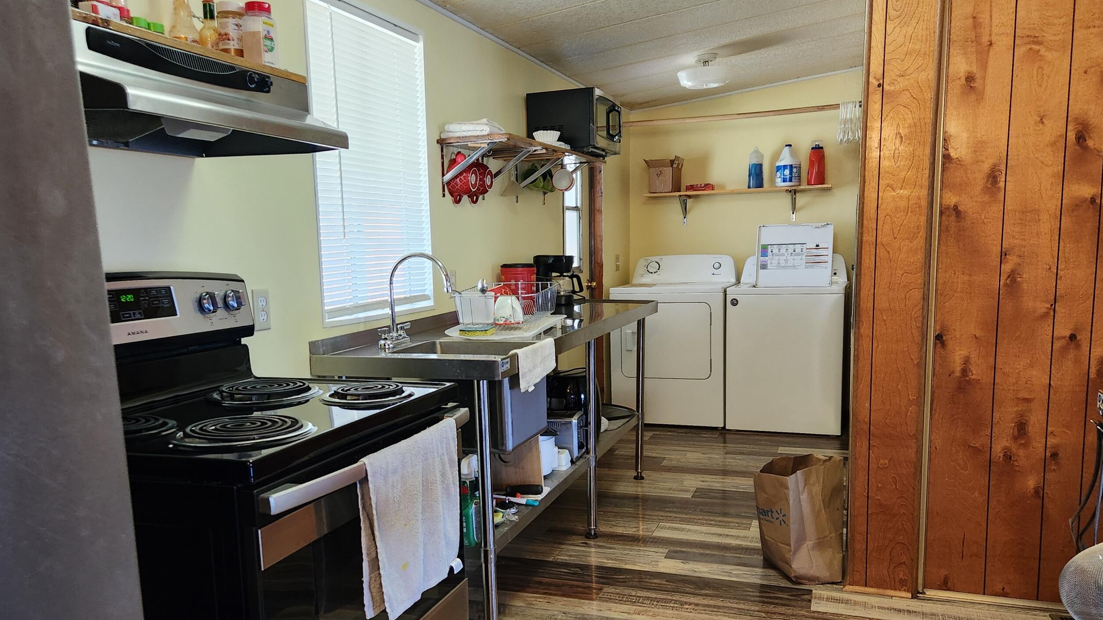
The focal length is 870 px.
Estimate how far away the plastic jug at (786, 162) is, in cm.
603.7
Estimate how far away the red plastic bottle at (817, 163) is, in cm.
597.4
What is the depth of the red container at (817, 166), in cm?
597.4
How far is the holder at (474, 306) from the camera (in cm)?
315.0
